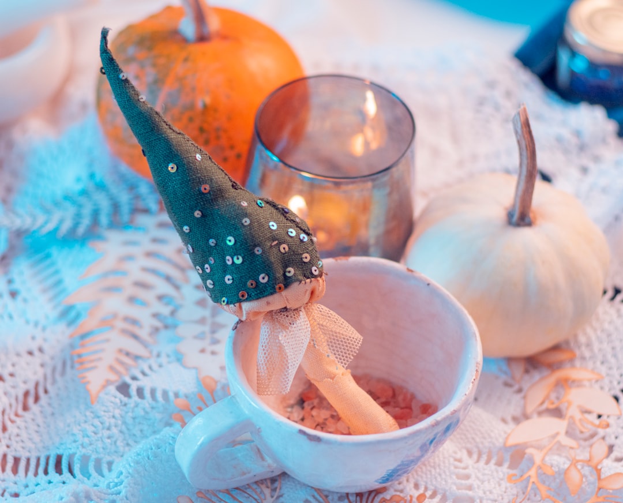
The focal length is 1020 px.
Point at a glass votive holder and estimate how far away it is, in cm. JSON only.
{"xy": [339, 162], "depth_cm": 48.0}
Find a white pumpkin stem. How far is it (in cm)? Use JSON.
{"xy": [524, 171], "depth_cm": 41.3}
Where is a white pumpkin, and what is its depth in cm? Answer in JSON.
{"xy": [513, 256], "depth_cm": 42.1}
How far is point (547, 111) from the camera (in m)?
0.562
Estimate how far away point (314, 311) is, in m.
0.362
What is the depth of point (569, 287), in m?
0.422
